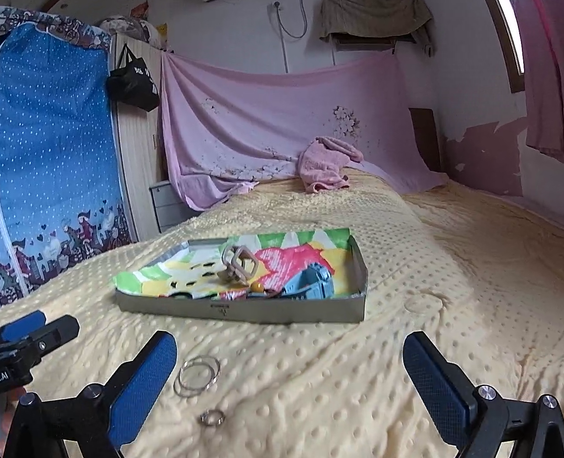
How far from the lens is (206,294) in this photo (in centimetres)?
37.0

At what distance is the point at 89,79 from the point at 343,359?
5.014 ft

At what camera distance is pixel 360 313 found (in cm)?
27.1

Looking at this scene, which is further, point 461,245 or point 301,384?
point 461,245

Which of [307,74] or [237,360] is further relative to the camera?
[307,74]

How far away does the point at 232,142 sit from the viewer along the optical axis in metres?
1.61

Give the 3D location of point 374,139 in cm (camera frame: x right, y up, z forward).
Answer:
(59.7, 59.7, 163.5)

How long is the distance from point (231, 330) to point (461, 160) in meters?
1.68

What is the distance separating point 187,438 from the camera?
15.0 centimetres

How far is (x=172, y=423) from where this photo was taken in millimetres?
164

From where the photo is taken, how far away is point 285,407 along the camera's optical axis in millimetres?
171

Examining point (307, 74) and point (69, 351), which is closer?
point (69, 351)

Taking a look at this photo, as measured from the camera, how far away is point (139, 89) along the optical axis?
116.3 centimetres

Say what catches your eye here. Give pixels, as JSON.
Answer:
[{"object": "small silver ring", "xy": [213, 417]}]

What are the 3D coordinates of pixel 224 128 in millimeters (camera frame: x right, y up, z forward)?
(-367, 651, 1624)

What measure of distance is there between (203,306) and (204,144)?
1.50 meters

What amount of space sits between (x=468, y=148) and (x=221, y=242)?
149.3 cm

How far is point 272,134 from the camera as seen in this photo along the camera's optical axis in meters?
1.67
